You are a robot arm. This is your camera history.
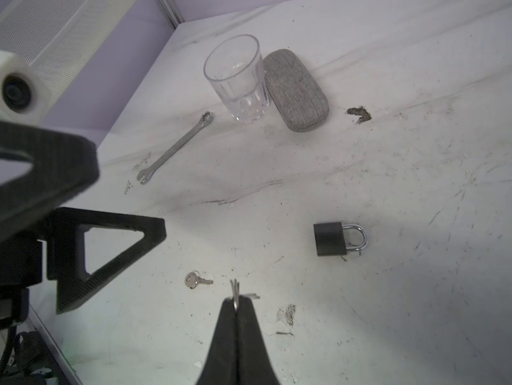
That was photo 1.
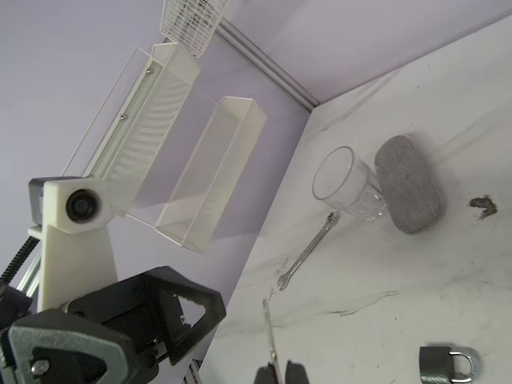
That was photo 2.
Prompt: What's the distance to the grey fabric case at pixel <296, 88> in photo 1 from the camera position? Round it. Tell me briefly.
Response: Roughly 30 centimeters.

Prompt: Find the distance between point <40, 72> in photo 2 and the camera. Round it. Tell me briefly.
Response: Close to 64 centimeters.

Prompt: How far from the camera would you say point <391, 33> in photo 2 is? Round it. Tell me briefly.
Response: Approximately 56 centimeters.

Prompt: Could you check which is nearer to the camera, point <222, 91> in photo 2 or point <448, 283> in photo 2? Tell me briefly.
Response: Closer: point <448, 283> in photo 2

